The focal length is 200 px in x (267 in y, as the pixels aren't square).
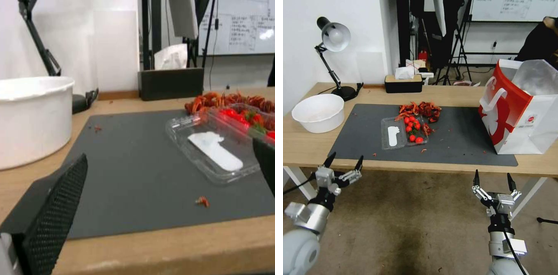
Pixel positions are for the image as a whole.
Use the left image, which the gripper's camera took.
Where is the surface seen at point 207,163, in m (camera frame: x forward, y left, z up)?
(0.305, -0.109, -0.031)

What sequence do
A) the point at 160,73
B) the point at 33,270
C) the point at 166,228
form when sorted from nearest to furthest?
1. the point at 33,270
2. the point at 166,228
3. the point at 160,73

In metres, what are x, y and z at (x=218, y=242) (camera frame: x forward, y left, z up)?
(0.187, -0.078, -0.076)

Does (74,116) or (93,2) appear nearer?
(74,116)

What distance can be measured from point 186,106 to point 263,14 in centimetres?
254.7

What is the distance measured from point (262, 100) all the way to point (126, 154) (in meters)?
0.40

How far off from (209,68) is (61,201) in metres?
2.83

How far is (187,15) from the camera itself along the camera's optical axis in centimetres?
125.0

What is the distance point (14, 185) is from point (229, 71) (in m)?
2.86

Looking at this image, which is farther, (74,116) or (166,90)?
(166,90)

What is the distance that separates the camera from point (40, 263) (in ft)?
0.25

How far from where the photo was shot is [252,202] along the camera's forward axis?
0.743 feet

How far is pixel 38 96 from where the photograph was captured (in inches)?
12.69

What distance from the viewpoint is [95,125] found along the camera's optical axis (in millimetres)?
505

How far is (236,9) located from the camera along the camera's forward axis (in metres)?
2.31

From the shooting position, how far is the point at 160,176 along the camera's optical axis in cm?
28.7

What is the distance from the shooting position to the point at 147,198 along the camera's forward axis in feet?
0.82
